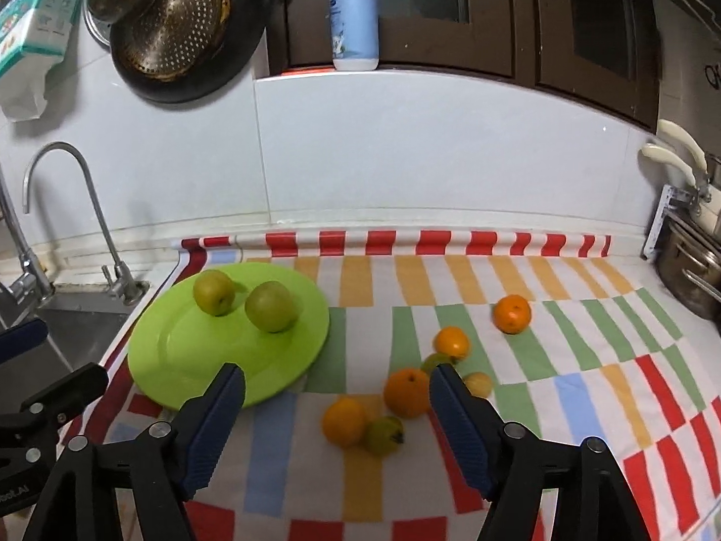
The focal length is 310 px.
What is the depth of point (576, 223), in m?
0.400
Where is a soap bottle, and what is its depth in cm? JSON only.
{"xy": [356, 39], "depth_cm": 29.3}
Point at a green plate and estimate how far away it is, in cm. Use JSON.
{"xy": [179, 348], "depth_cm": 29.3}
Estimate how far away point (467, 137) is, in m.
0.351
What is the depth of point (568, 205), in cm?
39.0
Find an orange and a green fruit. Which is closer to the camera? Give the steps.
Orange: at (406, 400), depth ≈ 21.6 cm
Green fruit: at (272, 311), depth ≈ 28.9 cm
Compare the depths: 21.6 < 28.9
Closer: orange
